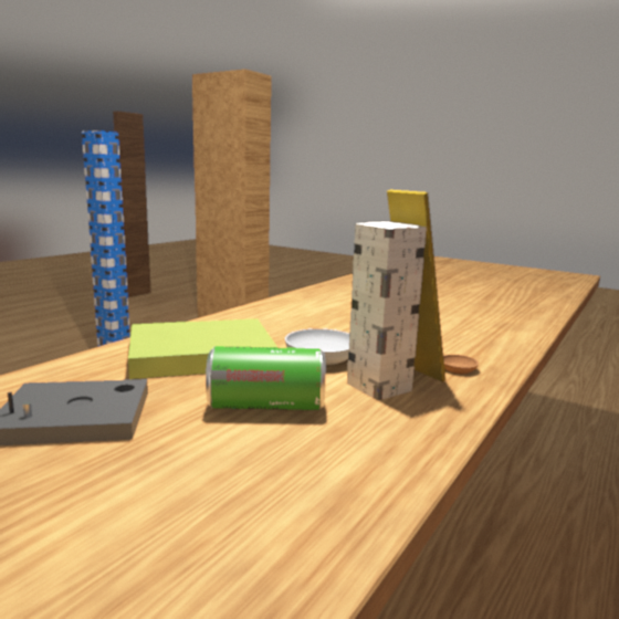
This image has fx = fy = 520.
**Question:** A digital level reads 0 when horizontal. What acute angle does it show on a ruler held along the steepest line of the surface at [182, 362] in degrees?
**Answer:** 90

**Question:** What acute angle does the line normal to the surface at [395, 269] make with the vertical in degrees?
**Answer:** 90

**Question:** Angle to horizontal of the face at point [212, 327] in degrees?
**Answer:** 0

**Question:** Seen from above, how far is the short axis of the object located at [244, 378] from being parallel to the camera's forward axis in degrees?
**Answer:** 2

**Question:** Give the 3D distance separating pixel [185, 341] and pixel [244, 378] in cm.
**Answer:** 19.0

